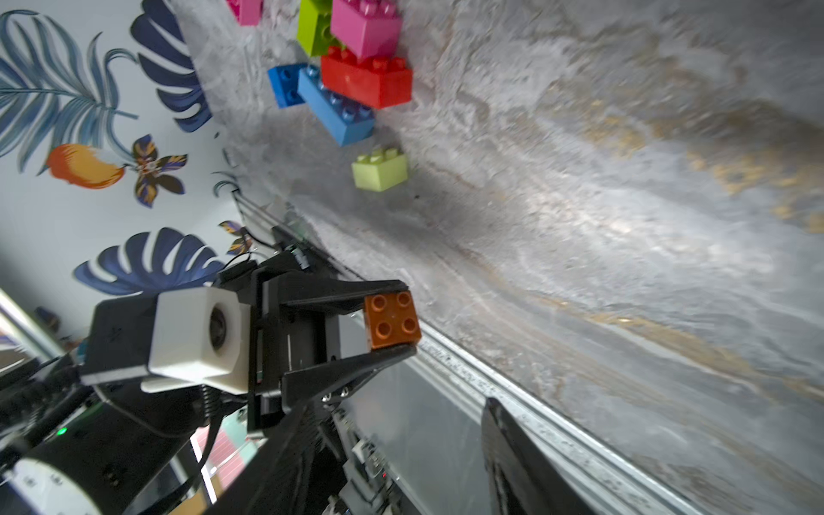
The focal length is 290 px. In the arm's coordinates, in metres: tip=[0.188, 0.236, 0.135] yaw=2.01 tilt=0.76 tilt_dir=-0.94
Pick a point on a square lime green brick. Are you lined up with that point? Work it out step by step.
Square lime green brick: at (379, 170)
Where the gripper would land if lowered vertically: (550, 246)
Offset right in the image ≈ -0.123 m
Offset up in the image ≈ 0.020 m
Image right, in the arm's axes = (cos(yaw), sin(yaw)) = (cos(2.01), sin(2.01)) = (-0.425, 0.905)
Image up, in the arm's axes = (-sin(yaw), cos(yaw)) = (-0.905, -0.425)
Move = offset right × image right + offset up × image up = -0.123 × (-0.425, 0.905) + 0.020 × (-0.905, -0.425) = (0.034, -0.120) m
Target = tip + move = (0.188, 0.236) + (0.034, -0.120) = (0.222, 0.116) m
Length of the move = √(0.034² + (-0.120)²) = 0.125 m
Lined up (within 0.02 m)? 0.125 ≥ 0.02, so no
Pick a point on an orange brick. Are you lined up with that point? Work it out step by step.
Orange brick: at (390, 315)
Where the gripper would land if lowered vertically: (550, 246)
Offset right in the image ≈ -0.057 m
Offset up in the image ≈ -0.034 m
Image right, in the arm's axes = (cos(yaw), sin(yaw)) = (cos(2.01), sin(2.01)) = (-0.425, 0.905)
Image up, in the arm's axes = (-sin(yaw), cos(yaw)) = (-0.905, -0.425)
Move = offset right × image right + offset up × image up = -0.057 × (-0.425, 0.905) + (-0.034) × (-0.905, -0.425) = (0.055, -0.037) m
Target = tip + move = (0.188, 0.236) + (0.055, -0.037) = (0.243, 0.199) m
Length of the move = √(0.055² + (-0.037)²) = 0.066 m
Lined up (within 0.02 m)? 0.066 ≥ 0.02, so no
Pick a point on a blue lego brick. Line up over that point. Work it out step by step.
Blue lego brick: at (347, 119)
Where the gripper would land if lowered vertically: (550, 246)
Offset right in the image ≈ -0.156 m
Offset up in the image ≈ 0.050 m
Image right, in the arm's axes = (cos(yaw), sin(yaw)) = (cos(2.01), sin(2.01)) = (-0.425, 0.905)
Image up, in the arm's axes = (-sin(yaw), cos(yaw)) = (-0.905, -0.425)
Move = offset right × image right + offset up × image up = -0.156 × (-0.425, 0.905) + 0.050 × (-0.905, -0.425) = (0.021, -0.162) m
Target = tip + move = (0.188, 0.236) + (0.021, -0.162) = (0.209, 0.074) m
Length of the move = √(0.021² + (-0.162)²) = 0.163 m
Lined up before moving (within 0.02 m)? 0.163 ≥ 0.02, so no
